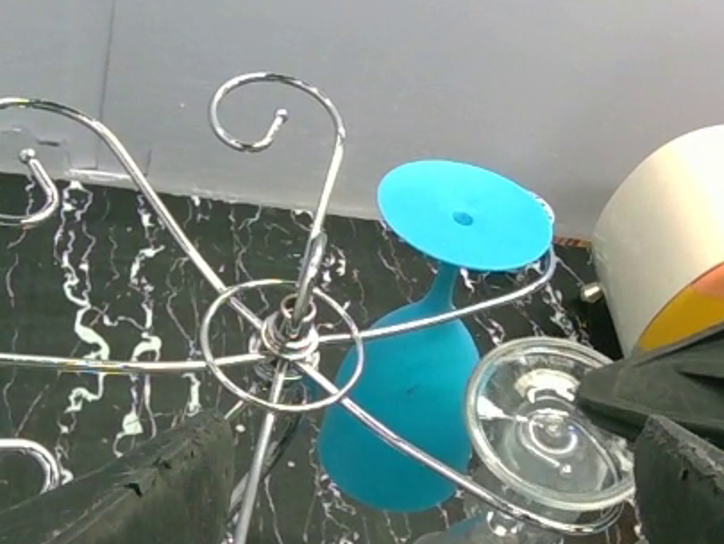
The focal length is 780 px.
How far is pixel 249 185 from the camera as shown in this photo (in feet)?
2.567

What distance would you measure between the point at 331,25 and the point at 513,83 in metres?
0.190

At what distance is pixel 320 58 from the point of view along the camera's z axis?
0.704 m

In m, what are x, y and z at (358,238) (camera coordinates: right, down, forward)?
(-0.001, -0.033, 0.803)

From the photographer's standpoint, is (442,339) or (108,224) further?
(108,224)

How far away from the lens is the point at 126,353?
2.060 ft

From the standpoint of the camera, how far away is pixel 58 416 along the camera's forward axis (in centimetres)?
57.1

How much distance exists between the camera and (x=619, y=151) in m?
0.849

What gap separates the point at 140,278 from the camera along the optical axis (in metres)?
0.680

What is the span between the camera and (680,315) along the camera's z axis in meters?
0.655

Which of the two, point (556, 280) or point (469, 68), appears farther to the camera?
point (556, 280)

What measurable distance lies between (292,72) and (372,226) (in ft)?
0.605

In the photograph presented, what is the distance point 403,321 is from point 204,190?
458 mm

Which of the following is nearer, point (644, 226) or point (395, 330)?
point (395, 330)

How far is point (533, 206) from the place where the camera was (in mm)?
334

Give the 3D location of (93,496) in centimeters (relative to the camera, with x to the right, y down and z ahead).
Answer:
(-3.4, 2.9, 10.0)
